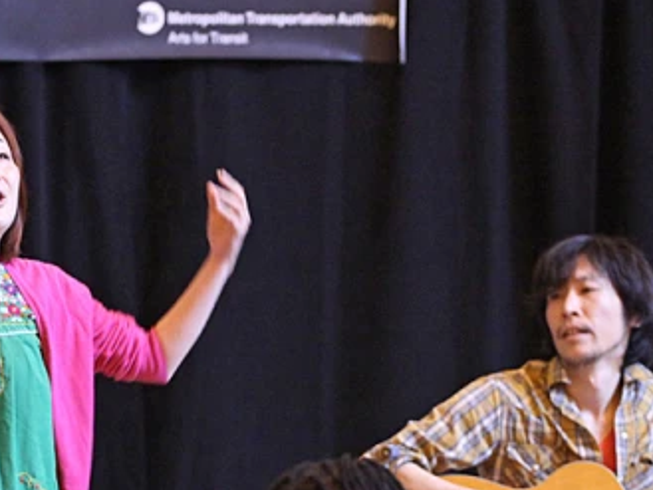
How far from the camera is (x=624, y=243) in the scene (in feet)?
27.1

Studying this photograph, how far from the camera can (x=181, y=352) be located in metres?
6.87

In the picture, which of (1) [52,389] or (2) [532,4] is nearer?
(1) [52,389]

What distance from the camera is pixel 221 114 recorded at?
32.1ft

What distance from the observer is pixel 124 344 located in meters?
6.71

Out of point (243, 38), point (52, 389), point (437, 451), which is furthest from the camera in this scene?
point (243, 38)

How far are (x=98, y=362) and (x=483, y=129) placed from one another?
334 centimetres

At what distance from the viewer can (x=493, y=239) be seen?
995cm

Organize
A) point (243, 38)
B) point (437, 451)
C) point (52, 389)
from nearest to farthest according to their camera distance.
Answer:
point (52, 389) < point (437, 451) < point (243, 38)

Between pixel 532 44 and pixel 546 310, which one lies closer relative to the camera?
pixel 546 310

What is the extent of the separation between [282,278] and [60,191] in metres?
0.65

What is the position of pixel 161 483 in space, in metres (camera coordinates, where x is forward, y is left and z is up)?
(9.77, 0.43, -0.62)

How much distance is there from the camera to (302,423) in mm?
9905

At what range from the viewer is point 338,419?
32.8 feet

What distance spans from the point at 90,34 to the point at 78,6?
3.1 inches

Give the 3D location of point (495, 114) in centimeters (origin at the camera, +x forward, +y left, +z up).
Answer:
(994, -45, 35)

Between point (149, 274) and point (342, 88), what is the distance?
0.71 meters

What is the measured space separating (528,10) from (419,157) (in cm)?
51

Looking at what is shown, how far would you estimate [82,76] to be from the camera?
9.59 m

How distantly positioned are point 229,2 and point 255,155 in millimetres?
462

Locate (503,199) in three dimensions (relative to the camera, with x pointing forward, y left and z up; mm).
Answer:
(9953, -468, 121)

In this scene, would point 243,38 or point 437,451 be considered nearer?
point 437,451

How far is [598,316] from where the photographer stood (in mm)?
7893
